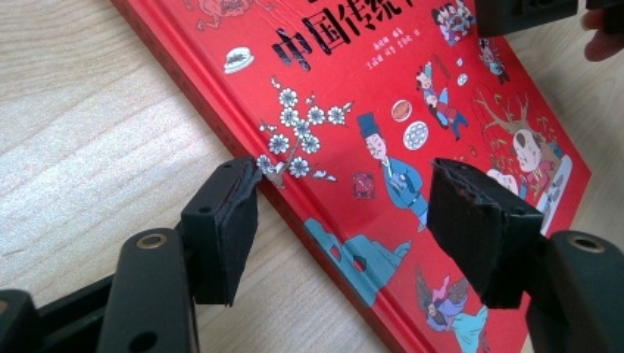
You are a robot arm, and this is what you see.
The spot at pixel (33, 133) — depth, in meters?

0.085

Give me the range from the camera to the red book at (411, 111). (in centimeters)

13.0

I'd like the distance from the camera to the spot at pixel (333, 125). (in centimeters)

10.6

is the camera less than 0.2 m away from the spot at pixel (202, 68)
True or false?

True

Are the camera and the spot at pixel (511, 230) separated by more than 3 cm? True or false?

True

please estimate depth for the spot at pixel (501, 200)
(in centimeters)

6.7

